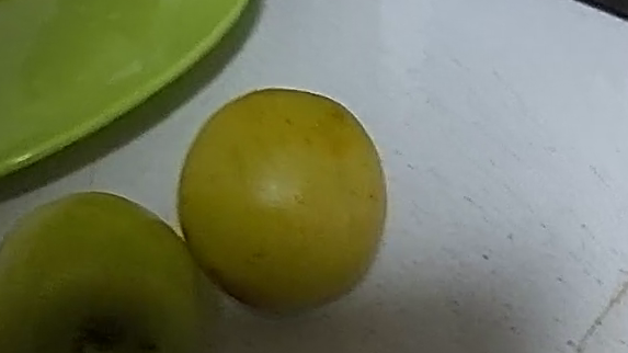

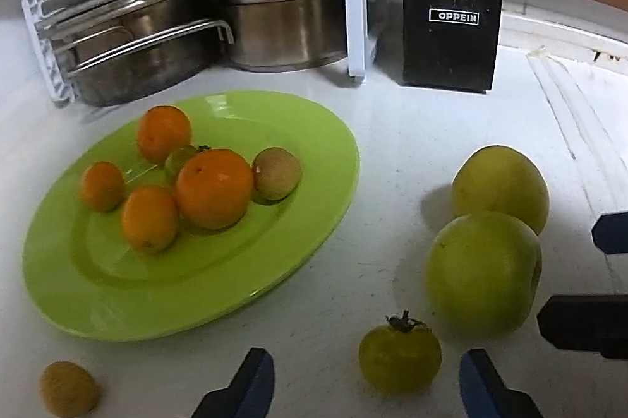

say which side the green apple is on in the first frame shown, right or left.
left
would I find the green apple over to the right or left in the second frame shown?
right
